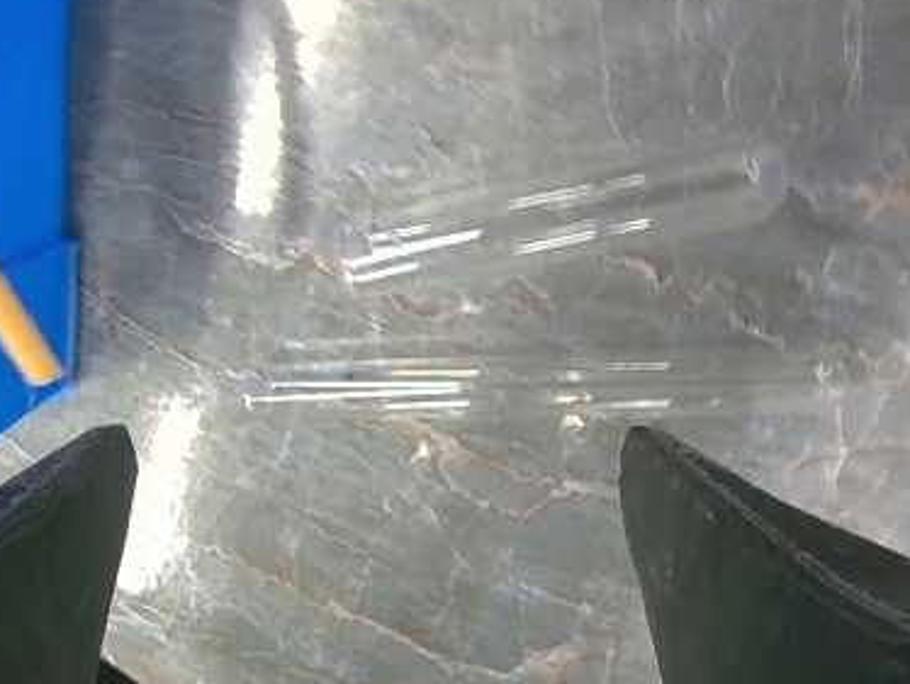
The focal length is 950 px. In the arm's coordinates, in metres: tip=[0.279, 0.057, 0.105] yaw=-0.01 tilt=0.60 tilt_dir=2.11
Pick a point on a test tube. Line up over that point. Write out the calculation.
Test tube: at (604, 203)
Going straight down, the gripper lands at: (508, 269)
Error right in the picture ≈ 0.022 m
Error up in the picture ≈ 0.018 m
Picture right, in the arm's axes = (cos(yaw), sin(yaw)) = (cos(-0.01), sin(-0.01)) = (1.000, -0.010)
Picture up, in the arm's axes = (-sin(yaw), cos(yaw)) = (0.010, 1.000)
Move = error right × picture right + error up × picture up = 0.022 × (1.000, -0.010) + 0.018 × (0.010, 1.000) = (0.022, 0.018) m
New position = tip + move = (0.279, 0.057) + (0.022, 0.018) = (0.301, 0.075) m
Distance to move = √(0.022² + 0.018²) = 0.028 m
Already lined up (within 0.02 m)? 0.028 ≥ 0.02, so no
